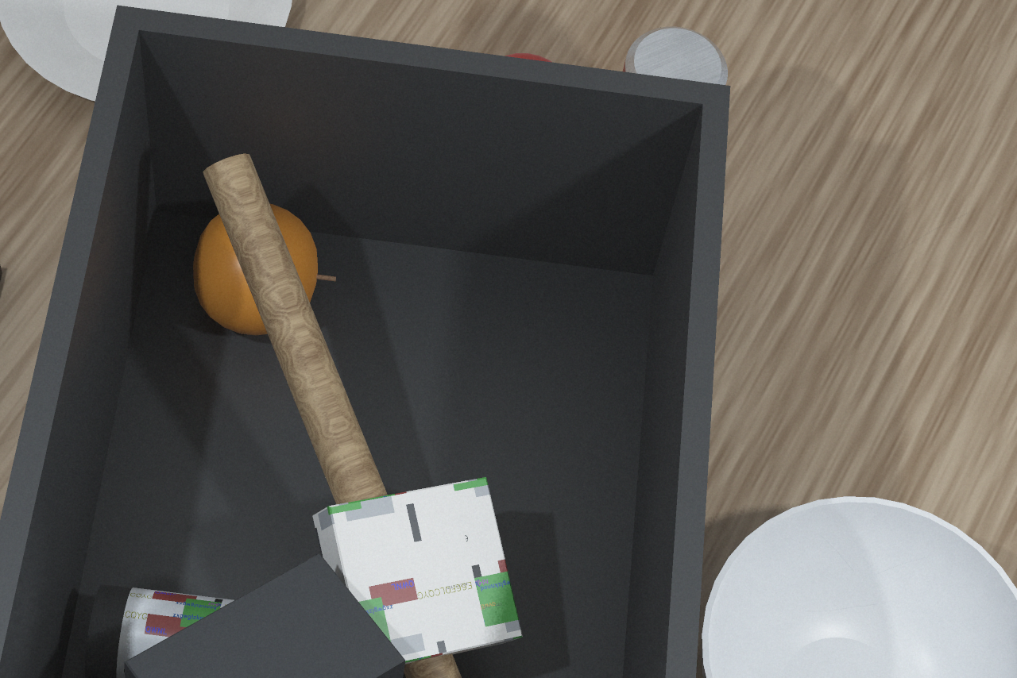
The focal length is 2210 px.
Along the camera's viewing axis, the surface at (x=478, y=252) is 1.21 metres out.
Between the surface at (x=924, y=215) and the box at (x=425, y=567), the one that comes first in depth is the box at (x=425, y=567).
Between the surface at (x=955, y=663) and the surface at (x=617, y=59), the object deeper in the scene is the surface at (x=617, y=59).
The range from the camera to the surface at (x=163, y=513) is 1.12 metres.
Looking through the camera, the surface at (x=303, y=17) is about 1.28 metres away.
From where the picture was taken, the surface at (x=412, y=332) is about 1.19 metres away.
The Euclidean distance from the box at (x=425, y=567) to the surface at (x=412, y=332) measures 0.18 metres.
